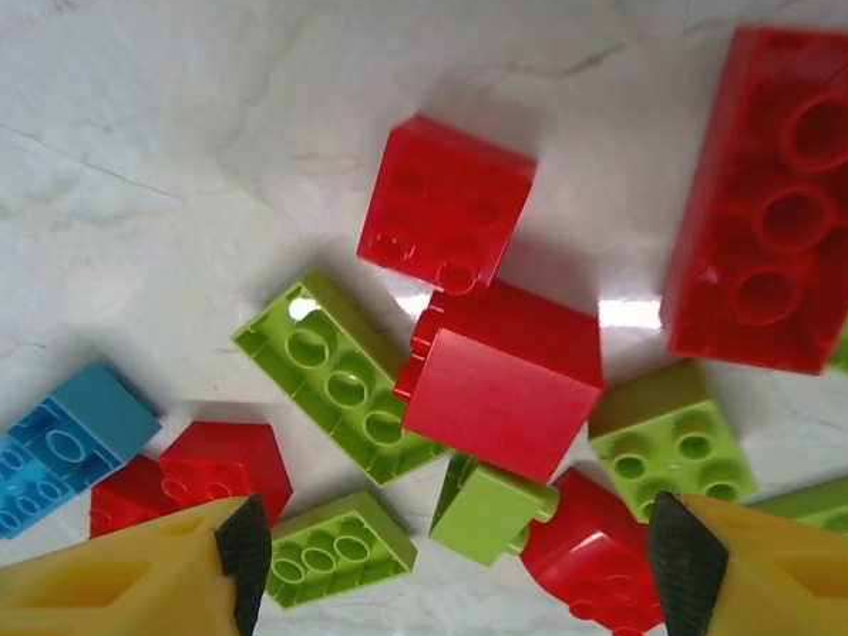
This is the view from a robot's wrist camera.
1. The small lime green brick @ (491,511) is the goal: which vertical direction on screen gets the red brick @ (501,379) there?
down
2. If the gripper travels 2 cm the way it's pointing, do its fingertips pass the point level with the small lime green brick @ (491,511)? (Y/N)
N
